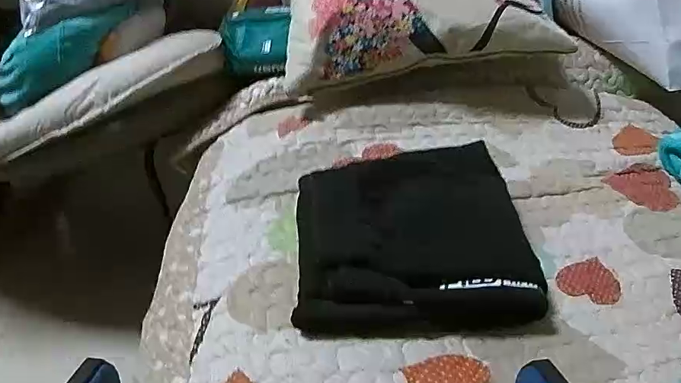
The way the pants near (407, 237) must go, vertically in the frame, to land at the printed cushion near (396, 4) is up.
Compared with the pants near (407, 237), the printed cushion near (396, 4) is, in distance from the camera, farther.
